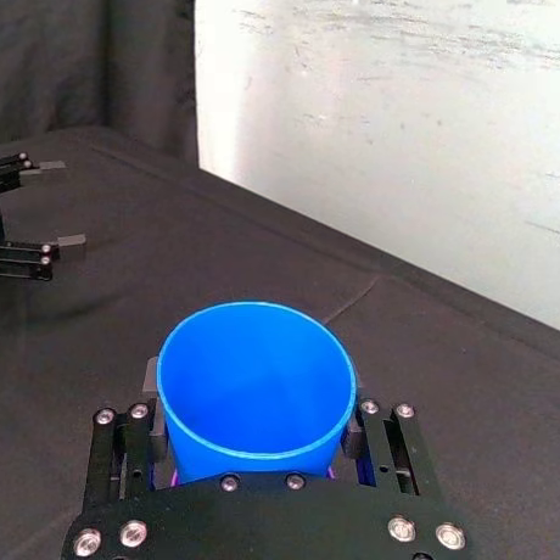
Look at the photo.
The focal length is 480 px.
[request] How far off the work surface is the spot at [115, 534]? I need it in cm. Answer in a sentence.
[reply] Measured up from the work surface, the spot at [115, 534] is at 15.6 centimeters.
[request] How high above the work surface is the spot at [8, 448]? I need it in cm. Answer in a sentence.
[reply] The spot at [8, 448] is 0.0 centimeters above the work surface.
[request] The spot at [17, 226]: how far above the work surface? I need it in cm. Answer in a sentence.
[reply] The spot at [17, 226] is 0.0 centimeters above the work surface.
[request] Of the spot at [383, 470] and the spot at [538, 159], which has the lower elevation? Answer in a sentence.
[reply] Of the spot at [383, 470] and the spot at [538, 159], the spot at [538, 159] is lower.
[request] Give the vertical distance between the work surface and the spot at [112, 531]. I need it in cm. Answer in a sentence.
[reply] Measured up from the work surface, the spot at [112, 531] is at 15.6 centimeters.
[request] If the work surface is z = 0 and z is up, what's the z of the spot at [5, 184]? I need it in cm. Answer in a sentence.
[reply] Relative to the work surface, the height of the spot at [5, 184] is 10.7 centimeters.
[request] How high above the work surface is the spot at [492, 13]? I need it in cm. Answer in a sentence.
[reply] The spot at [492, 13] is 17.7 centimeters above the work surface.
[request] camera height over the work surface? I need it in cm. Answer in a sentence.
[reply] The camera is 25.5 centimeters above the work surface.
